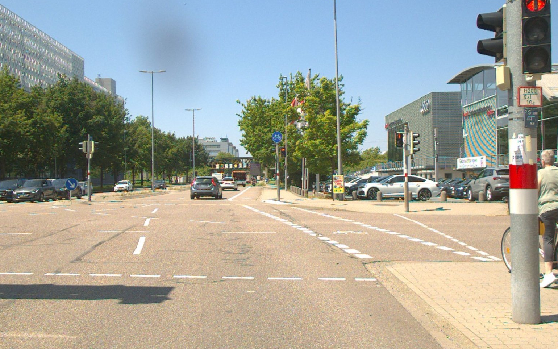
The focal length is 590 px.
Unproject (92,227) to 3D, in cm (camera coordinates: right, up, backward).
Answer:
(-516, -138, -1614)

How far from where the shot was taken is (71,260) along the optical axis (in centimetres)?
991

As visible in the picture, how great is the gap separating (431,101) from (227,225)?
63.5m

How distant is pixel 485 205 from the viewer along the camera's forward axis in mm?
24205

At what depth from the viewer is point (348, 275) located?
8.76 m

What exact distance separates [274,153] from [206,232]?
1708 inches

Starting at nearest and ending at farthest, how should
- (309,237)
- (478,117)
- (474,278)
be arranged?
(474,278), (309,237), (478,117)

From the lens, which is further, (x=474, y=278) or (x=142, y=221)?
(x=142, y=221)

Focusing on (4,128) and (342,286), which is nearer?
(342,286)

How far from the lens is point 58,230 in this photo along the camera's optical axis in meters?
15.4

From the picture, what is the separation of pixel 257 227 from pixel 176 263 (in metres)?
6.47

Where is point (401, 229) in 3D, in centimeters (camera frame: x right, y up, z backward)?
(321, -138, -1534)

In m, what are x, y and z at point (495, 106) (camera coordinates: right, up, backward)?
(20.24, 6.06, -54.86)

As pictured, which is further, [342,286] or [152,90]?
[152,90]

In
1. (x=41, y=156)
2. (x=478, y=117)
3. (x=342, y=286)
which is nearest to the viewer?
(x=342, y=286)

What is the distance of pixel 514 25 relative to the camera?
6052 millimetres

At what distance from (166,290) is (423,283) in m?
3.45

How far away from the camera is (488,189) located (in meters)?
28.2

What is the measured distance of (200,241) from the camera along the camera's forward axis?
12.8m

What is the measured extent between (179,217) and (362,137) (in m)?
15.5

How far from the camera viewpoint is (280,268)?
931 cm

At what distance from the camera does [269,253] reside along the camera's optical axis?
10.9 meters

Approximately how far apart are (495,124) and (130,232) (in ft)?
154
